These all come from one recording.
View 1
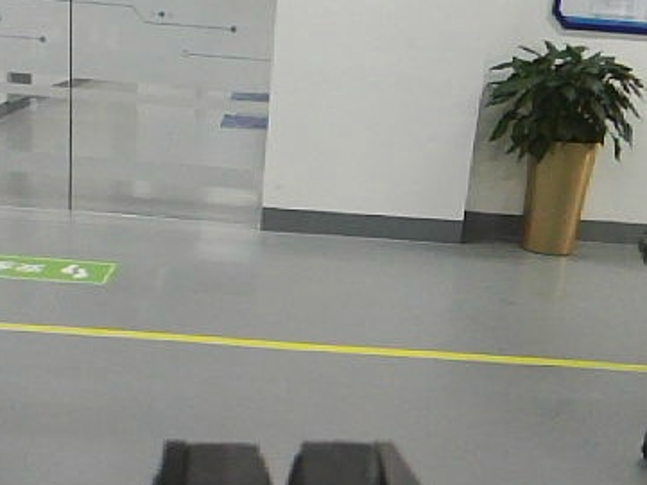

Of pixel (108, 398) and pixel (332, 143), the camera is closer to pixel (108, 398).
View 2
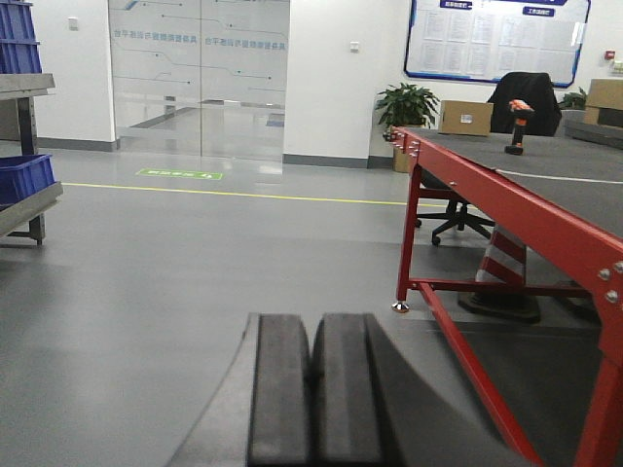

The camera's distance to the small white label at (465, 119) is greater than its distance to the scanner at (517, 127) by 0.51 m.
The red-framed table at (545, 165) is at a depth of 1.58 m.
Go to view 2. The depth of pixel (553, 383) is 1.74 m.
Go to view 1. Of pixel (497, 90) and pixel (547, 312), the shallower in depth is pixel (547, 312).
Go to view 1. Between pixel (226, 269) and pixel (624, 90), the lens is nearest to pixel (226, 269).
